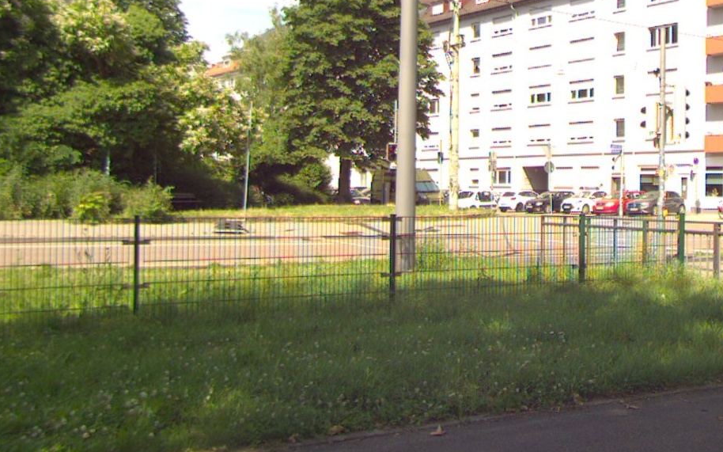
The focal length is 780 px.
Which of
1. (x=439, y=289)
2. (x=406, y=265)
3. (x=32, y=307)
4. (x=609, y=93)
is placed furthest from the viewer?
(x=609, y=93)

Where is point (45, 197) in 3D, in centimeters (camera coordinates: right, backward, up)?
(-1105, -3020, 104)

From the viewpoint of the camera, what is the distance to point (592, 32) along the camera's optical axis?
172 ft

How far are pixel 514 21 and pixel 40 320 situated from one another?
182 feet

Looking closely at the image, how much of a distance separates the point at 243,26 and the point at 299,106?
63.5 feet

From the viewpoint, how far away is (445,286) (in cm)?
994

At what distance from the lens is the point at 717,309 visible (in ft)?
25.4

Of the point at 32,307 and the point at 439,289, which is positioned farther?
the point at 439,289

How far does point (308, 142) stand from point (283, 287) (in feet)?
107

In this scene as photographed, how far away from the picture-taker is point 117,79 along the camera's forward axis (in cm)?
3115

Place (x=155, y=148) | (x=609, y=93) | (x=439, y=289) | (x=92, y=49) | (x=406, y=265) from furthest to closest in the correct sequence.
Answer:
(x=609, y=93) > (x=155, y=148) > (x=92, y=49) > (x=406, y=265) > (x=439, y=289)

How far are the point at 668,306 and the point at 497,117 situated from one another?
54.6 m

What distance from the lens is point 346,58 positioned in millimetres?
41744

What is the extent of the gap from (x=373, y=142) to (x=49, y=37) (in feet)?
53.2

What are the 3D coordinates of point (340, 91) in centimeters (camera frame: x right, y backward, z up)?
(-100, -4115, 678)

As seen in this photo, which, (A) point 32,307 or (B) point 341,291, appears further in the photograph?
(B) point 341,291

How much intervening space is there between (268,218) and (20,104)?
443 inches

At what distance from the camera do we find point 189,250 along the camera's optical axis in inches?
702

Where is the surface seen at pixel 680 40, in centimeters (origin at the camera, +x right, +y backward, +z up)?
(2012, -4637, 1127)

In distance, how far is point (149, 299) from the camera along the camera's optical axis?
876 cm

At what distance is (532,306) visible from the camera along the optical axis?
8162 millimetres

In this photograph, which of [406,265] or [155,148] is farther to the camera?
[155,148]

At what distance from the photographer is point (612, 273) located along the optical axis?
999 centimetres
